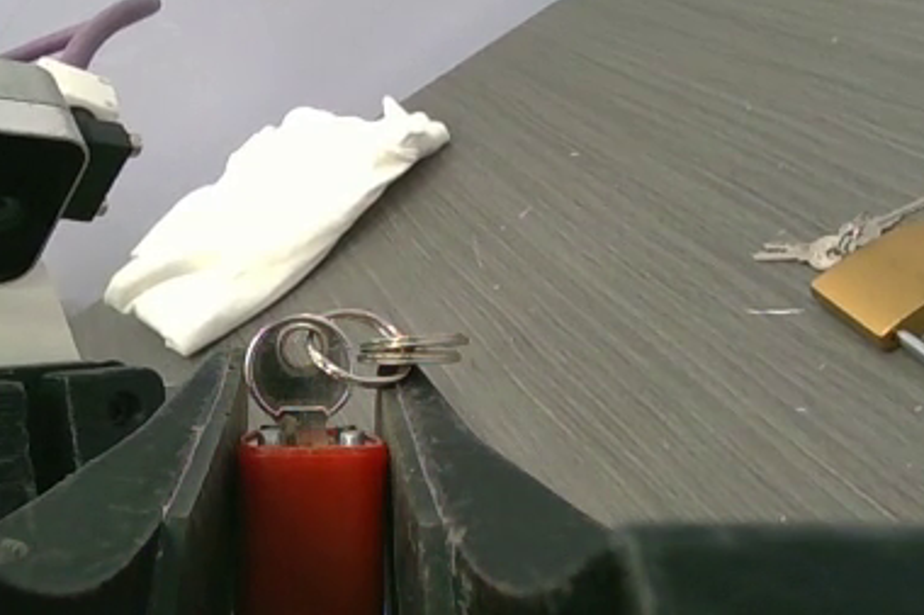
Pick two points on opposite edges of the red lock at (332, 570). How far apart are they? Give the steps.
Real span ~ 1.7 cm
Endpoints: (240, 569), (383, 572)
Span in pixels = sqrt((383 - 240)**2 + (572 - 569)**2) = 143 px
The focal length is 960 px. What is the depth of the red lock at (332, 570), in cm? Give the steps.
Depth = focal length * real span / span in pixels = 960 * 1.7 / 143 = 11.4 cm
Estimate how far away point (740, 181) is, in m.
0.524
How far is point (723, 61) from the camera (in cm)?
62.1
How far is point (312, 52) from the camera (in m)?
0.837
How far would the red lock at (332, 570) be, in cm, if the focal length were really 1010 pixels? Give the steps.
Depth = focal length * real span / span in pixels = 1010 * 1.7 / 143 = 12.0 cm
